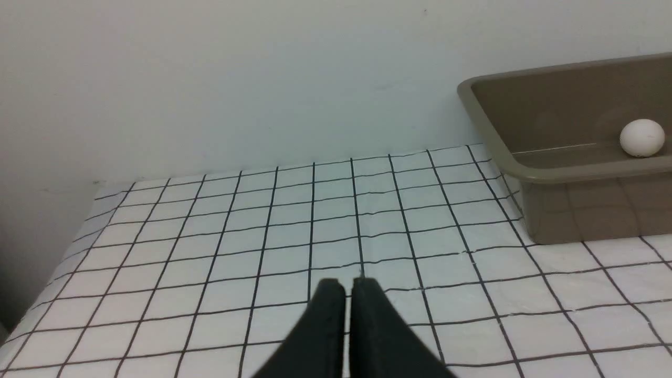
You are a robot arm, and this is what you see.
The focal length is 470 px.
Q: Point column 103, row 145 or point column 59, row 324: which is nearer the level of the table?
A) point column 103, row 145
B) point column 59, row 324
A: B) point column 59, row 324
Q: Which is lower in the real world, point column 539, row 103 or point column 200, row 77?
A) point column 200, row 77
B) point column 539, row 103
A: B) point column 539, row 103
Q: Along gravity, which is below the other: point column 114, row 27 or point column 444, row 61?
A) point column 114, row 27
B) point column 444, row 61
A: B) point column 444, row 61
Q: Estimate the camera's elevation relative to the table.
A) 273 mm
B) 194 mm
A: A) 273 mm
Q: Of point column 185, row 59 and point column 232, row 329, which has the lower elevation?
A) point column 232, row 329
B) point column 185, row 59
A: A) point column 232, row 329
